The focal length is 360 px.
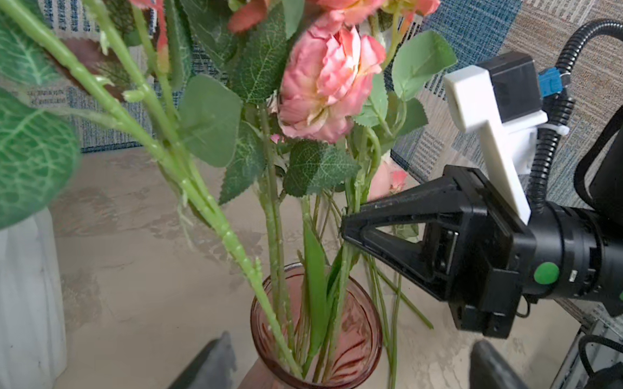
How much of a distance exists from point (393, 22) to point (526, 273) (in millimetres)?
144

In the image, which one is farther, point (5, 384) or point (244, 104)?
point (5, 384)

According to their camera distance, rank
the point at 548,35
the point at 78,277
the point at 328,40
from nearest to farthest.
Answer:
the point at 328,40 → the point at 78,277 → the point at 548,35

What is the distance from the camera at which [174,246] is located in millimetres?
568

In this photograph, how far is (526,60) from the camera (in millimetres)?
177

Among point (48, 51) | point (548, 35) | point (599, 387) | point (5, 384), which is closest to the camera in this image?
point (48, 51)

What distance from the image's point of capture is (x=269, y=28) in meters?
0.142

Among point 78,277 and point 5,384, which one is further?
point 78,277

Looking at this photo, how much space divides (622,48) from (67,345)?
88.9 cm

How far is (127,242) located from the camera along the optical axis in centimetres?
55.2

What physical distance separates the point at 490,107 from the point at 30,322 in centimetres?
38.1

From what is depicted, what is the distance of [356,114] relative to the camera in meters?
0.173

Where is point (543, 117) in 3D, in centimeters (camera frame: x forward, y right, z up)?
(18.8, 13.0, 4.0)

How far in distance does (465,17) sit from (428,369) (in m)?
0.674

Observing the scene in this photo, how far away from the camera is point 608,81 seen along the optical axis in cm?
57.9

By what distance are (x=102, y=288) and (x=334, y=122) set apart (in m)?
0.442

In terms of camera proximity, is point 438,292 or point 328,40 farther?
point 438,292

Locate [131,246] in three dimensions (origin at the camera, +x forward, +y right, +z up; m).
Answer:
(0.548, -0.246, -0.064)

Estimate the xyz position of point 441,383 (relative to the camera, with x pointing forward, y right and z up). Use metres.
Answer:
(0.510, 0.180, -0.239)

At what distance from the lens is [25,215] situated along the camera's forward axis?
0.113 metres

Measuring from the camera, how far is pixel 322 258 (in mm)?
259

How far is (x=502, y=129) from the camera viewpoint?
0.622 ft

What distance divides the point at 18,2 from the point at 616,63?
2.572 feet
